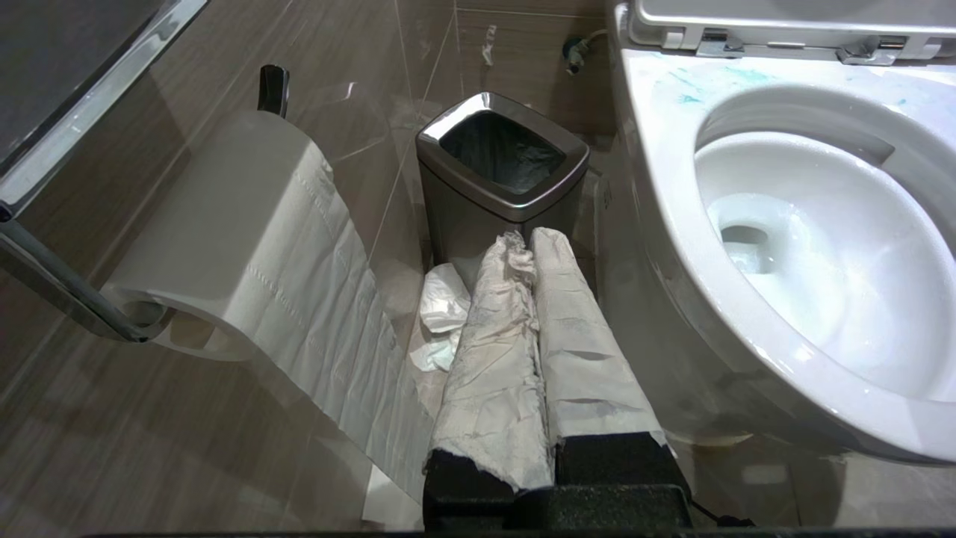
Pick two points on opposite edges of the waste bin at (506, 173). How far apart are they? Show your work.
Physical span ≈ 25.6 cm
Endpoints: (428, 217), (574, 136)
Span in the image = √((574 - 428)² + (217 - 136)²) = 167 px
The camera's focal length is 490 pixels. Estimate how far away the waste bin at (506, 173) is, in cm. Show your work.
Depth = focal length × physical span / span in the image = 490 × 25.6 / 167 = 75.1 cm
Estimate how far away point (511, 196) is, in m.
0.636
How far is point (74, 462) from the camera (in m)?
0.225
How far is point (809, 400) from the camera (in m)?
0.356
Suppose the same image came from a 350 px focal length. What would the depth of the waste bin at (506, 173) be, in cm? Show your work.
Depth = focal length × physical span / span in the image = 350 × 25.6 / 167 = 53.7 cm
